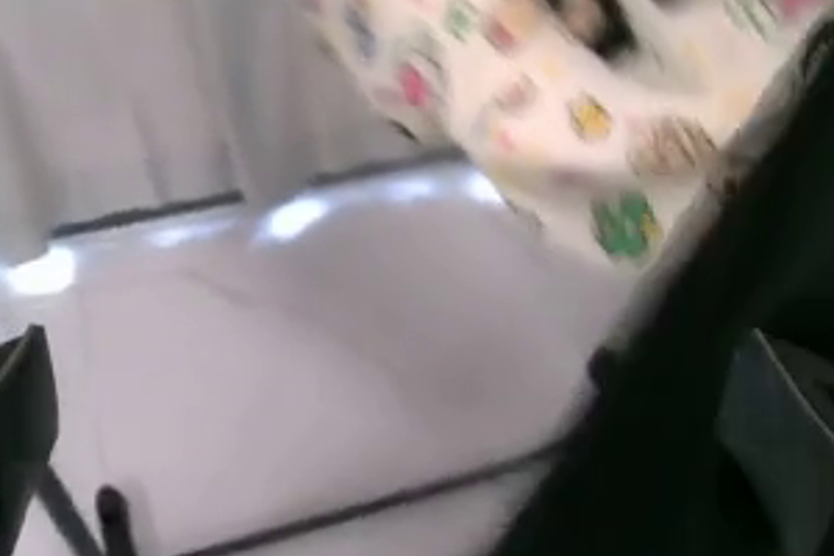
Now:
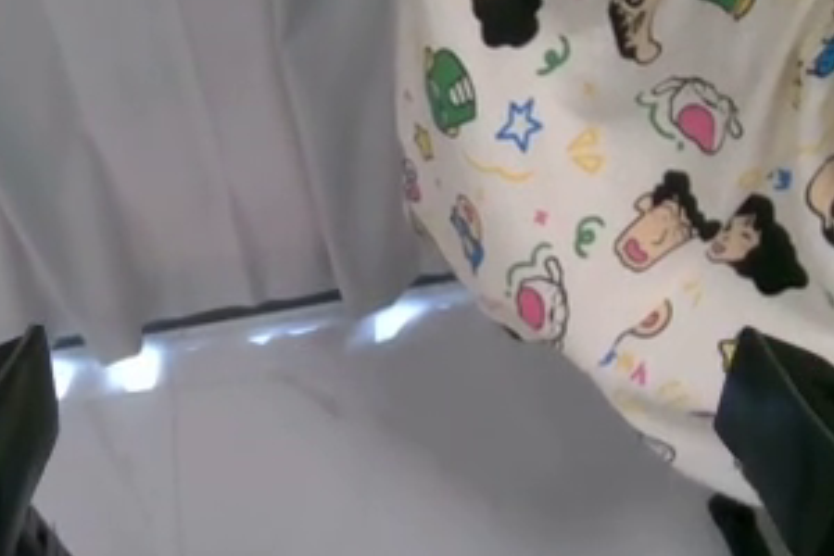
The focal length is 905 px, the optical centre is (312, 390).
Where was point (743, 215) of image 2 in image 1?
out of view
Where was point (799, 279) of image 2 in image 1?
[634, 46]
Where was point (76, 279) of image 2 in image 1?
out of view
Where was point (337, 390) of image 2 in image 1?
[242, 283]
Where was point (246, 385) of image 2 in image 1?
[154, 282]
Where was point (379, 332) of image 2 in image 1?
[282, 229]
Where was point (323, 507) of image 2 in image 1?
[234, 388]
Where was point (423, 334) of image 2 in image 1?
[325, 232]
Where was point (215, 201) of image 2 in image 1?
[117, 99]
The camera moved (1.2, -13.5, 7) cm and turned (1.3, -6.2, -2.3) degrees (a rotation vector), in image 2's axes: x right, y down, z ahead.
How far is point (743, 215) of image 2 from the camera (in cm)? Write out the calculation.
Same point in image 1: out of view, so can't triangulate
Depth by eye ≈ 45.7 cm
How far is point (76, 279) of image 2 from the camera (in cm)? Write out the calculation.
Same point in image 1: out of view, so can't triangulate
Depth by eye ≈ 130.1 cm
